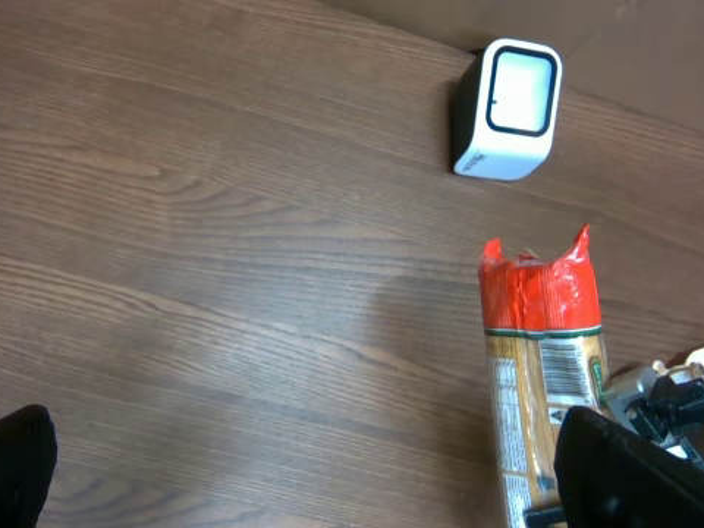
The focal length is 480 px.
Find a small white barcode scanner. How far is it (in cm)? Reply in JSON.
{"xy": [506, 94], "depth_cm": 47.5}
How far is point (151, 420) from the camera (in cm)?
41.5
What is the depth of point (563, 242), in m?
0.539
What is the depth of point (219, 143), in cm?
48.5
